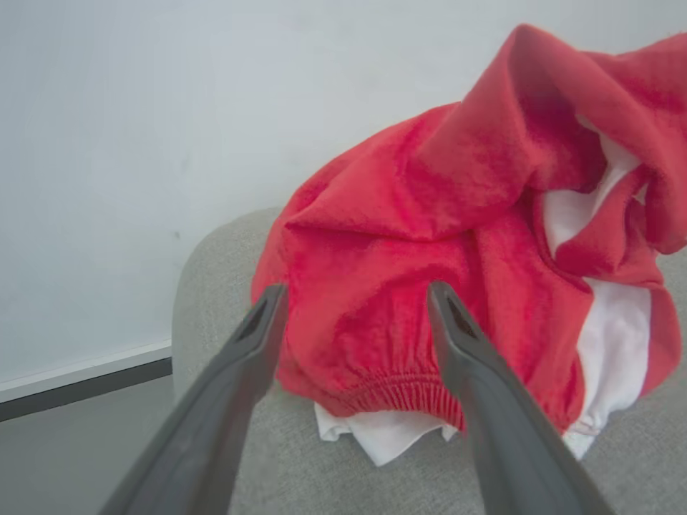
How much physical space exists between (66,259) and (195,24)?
0.30m

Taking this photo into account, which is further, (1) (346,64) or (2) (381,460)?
(1) (346,64)

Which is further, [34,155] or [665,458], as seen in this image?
[34,155]

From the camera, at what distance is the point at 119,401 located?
20.67 inches

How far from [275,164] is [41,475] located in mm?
486

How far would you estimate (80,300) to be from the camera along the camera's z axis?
461 mm

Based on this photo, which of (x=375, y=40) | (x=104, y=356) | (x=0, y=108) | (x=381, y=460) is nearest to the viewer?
(x=381, y=460)

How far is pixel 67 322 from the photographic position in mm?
472

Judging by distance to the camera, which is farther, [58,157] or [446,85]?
[446,85]

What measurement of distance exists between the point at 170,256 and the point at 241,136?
0.595ft

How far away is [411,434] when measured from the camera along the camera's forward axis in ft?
0.43

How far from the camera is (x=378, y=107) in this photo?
45.6cm

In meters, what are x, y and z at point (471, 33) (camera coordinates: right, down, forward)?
(0.157, -0.273, 0.434)

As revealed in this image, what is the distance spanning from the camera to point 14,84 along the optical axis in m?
0.33

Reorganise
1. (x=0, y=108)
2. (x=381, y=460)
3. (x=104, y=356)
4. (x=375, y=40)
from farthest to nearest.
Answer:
1. (x=104, y=356)
2. (x=375, y=40)
3. (x=0, y=108)
4. (x=381, y=460)

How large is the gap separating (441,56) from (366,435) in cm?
45.7

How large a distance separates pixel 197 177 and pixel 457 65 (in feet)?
1.15

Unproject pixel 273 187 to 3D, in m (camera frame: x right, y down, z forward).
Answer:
(-0.088, -0.090, 0.466)

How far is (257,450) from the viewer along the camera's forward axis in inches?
5.88

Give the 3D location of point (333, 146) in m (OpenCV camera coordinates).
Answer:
(-0.011, -0.142, 0.464)

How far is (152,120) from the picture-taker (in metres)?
0.38

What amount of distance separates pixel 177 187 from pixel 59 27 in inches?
6.55

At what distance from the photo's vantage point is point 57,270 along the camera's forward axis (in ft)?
1.41
